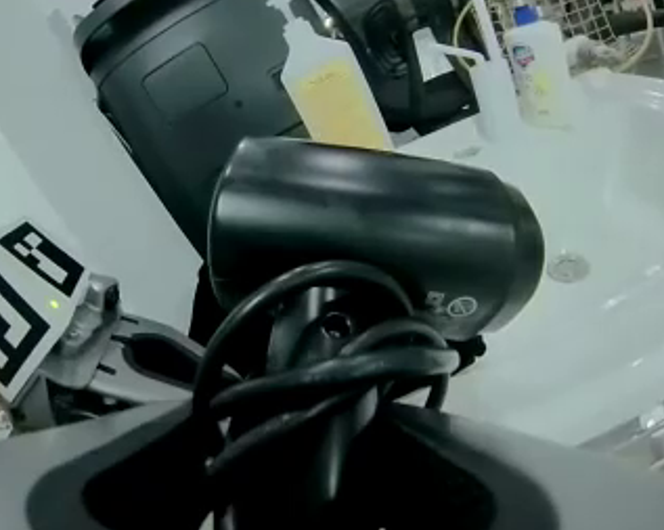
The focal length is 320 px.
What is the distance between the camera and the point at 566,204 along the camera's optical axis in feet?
1.42

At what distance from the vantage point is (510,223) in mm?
115

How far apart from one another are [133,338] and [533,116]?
55.1 centimetres

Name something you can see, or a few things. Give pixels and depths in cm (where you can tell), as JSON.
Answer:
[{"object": "cord", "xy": [332, 376]}, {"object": "black hair dryer", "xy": [378, 237], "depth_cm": 10.9}]

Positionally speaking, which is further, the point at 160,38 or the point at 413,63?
the point at 413,63

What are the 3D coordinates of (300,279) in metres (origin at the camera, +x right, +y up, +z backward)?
(-0.010, -0.005, -0.098)

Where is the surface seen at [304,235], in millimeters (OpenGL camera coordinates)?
(-9, 10, -107)

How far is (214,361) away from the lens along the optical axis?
9.4 cm

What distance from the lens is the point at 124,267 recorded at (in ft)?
1.58

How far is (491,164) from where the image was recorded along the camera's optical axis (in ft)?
1.42

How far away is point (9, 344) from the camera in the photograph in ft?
0.36

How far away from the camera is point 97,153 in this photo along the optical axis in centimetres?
47.2

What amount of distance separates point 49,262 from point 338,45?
38.0cm

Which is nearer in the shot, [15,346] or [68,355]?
[15,346]

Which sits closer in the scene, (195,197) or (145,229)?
(145,229)

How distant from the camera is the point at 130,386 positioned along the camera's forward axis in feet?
0.52

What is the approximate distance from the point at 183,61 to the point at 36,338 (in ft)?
2.11

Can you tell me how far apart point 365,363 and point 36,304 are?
0.504 ft
